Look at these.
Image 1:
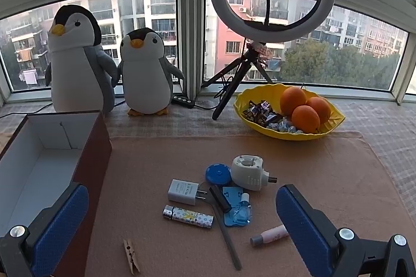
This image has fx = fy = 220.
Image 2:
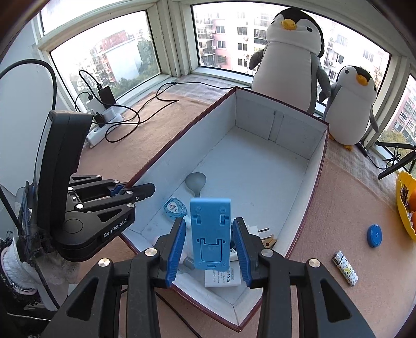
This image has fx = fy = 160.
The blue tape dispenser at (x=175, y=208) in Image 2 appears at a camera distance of 240 mm.
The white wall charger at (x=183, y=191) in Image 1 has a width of 37 mm.
